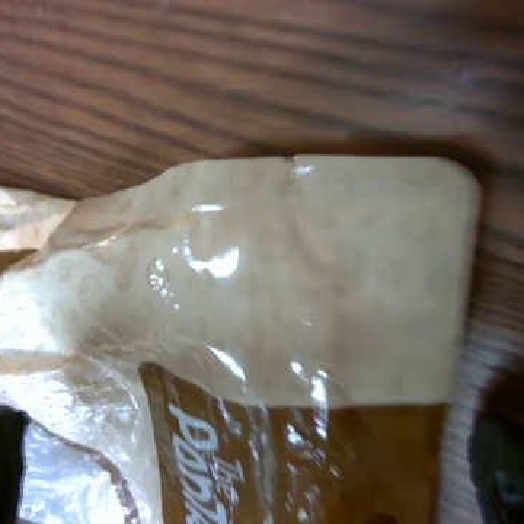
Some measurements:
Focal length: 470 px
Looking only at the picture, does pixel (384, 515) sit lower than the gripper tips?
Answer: yes
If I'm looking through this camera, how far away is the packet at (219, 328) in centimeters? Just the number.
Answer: 8.1
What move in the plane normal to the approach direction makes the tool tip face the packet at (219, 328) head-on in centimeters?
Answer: left: 0.6 / up: 2.7
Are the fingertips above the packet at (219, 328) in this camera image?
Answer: no
